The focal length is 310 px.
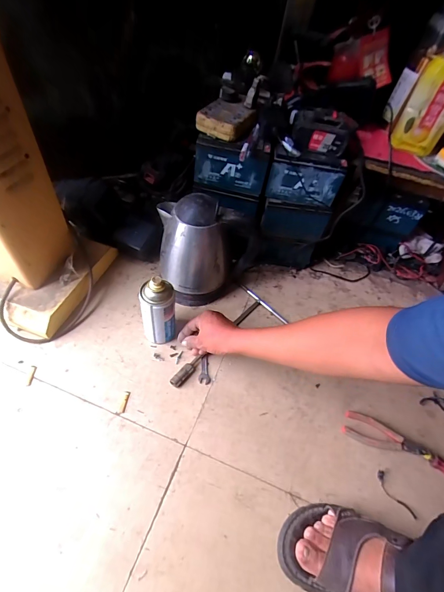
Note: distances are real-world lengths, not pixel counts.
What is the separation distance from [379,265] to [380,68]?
1.677 feet

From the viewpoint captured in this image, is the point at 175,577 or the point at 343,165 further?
the point at 343,165

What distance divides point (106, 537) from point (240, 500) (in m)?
0.212

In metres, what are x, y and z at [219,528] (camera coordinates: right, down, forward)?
(-0.004, 0.368, 0.499)

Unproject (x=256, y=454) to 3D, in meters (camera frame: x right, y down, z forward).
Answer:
(0.062, 0.286, 0.567)

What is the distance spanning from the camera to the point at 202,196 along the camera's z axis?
0.602 m

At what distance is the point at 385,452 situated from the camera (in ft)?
1.946

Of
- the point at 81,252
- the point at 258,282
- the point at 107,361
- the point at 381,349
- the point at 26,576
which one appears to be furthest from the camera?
the point at 258,282

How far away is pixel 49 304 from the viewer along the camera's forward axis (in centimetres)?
64.4

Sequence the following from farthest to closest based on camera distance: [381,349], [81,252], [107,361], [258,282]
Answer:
[258,282] → [81,252] → [107,361] → [381,349]

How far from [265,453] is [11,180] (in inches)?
25.04

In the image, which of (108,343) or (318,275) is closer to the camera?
(108,343)

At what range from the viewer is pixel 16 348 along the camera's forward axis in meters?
0.632

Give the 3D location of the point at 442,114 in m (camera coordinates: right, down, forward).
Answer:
(0.478, -0.394, 0.684)

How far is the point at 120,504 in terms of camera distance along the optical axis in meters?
0.503

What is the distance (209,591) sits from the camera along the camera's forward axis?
0.456m

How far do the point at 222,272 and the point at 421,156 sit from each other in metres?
0.548

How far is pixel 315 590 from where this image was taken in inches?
17.85

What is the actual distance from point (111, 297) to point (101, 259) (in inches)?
3.56

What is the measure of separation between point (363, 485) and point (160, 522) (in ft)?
1.167

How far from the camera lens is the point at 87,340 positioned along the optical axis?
66.3 cm

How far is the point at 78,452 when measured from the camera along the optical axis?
53.8cm

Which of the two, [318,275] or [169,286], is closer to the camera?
[169,286]
